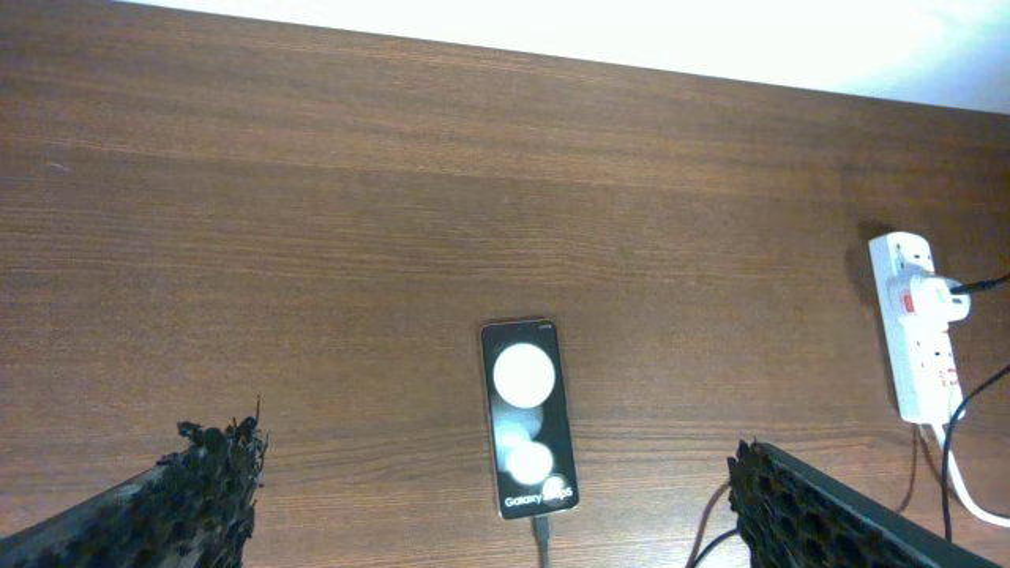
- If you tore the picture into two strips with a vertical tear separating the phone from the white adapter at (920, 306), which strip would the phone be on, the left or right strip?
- left
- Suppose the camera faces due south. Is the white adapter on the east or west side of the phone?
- west
